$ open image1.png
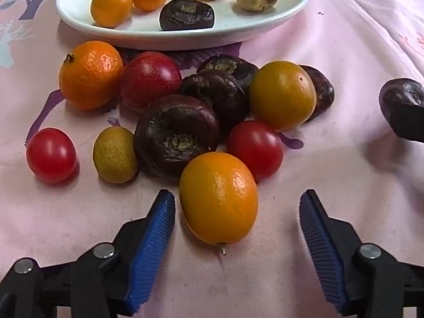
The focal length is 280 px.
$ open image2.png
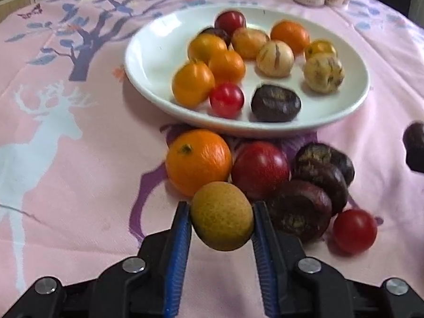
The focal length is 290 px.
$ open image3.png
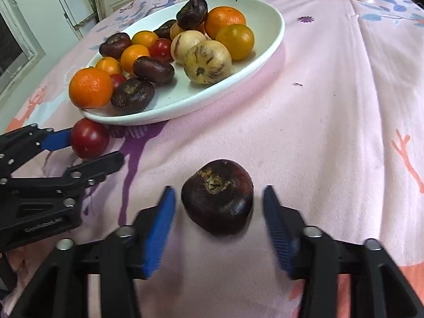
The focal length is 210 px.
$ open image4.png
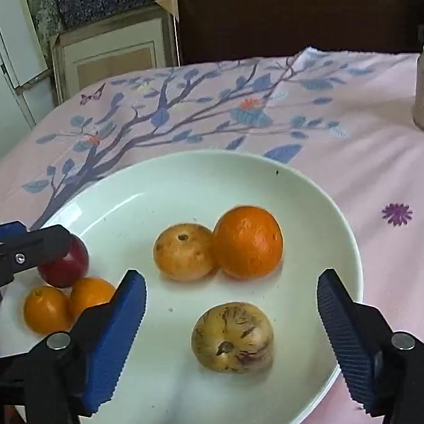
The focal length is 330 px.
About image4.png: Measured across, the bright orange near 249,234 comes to 4.4 centimeters.
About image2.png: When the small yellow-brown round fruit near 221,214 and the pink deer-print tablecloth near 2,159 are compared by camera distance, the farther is the pink deer-print tablecloth.
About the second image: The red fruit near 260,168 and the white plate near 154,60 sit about 18.9 centimeters from each other.
